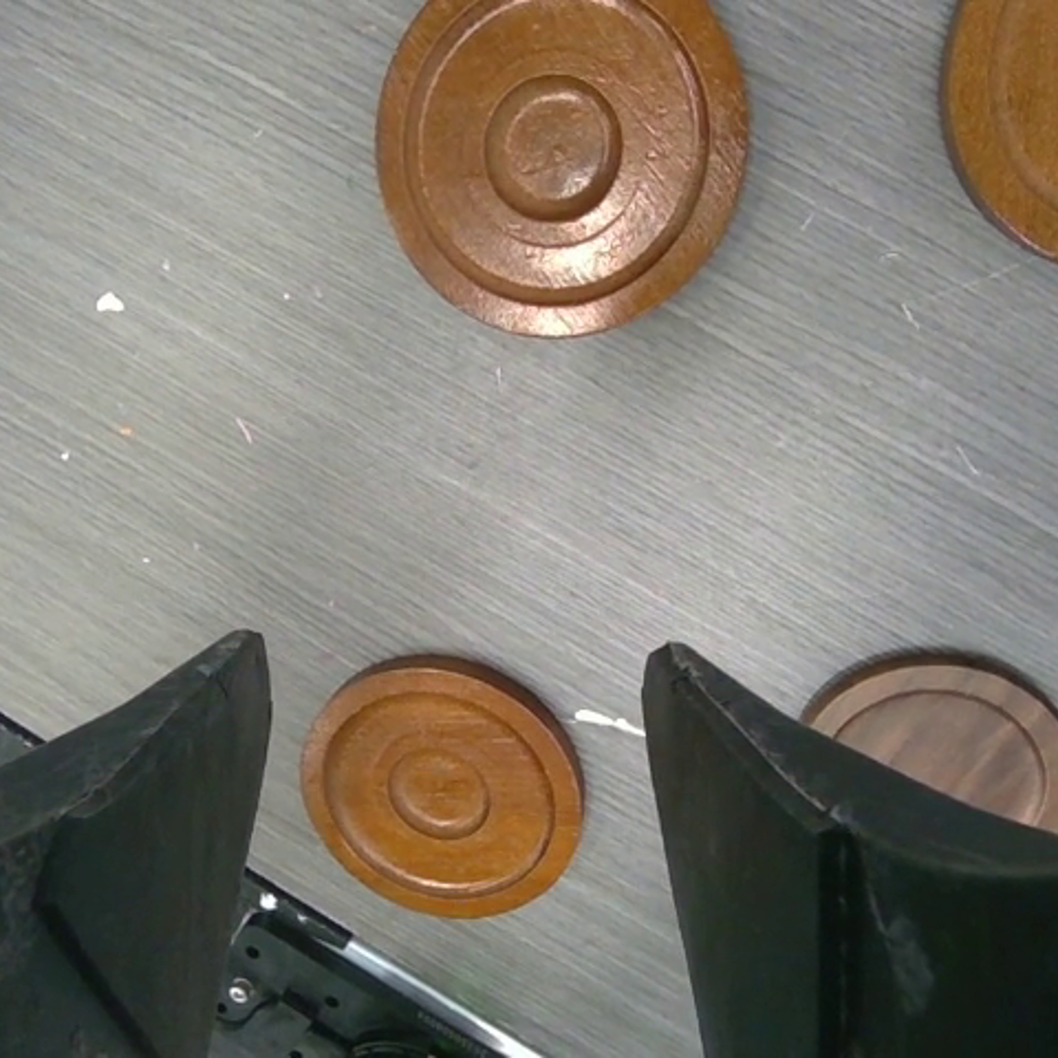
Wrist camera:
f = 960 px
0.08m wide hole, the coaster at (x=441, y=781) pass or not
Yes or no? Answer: no
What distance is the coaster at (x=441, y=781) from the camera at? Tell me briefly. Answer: Roughly 0.363m.
